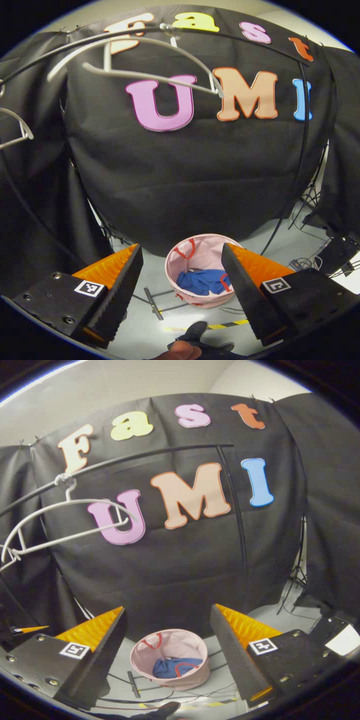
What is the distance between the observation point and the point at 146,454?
14.10 inches

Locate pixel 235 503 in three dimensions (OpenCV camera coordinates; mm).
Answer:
(199, -145, 532)

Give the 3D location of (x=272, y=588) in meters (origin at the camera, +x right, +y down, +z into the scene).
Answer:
(0.773, 0.442, 1.116)

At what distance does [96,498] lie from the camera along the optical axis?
0.722 meters

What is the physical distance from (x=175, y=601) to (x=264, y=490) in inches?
36.20

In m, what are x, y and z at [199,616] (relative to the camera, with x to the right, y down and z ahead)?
(0.147, 0.601, 0.992)

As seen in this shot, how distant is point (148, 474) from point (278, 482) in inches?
30.42

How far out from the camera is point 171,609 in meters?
0.942

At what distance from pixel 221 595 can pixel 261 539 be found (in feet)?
1.534

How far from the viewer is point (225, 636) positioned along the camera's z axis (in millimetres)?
102

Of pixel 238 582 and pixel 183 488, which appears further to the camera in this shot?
pixel 238 582

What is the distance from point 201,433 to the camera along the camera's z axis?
69.8cm

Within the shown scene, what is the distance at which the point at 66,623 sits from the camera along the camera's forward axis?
2.290 ft

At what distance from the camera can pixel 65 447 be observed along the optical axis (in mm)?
609

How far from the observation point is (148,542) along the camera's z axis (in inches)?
32.07

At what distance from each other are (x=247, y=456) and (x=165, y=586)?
982 mm

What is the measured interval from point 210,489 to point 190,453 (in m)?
0.235

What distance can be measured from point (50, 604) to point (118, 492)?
0.837 meters

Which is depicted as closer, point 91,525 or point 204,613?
point 91,525

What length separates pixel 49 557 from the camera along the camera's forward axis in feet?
2.437

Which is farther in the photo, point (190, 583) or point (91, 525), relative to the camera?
point (190, 583)
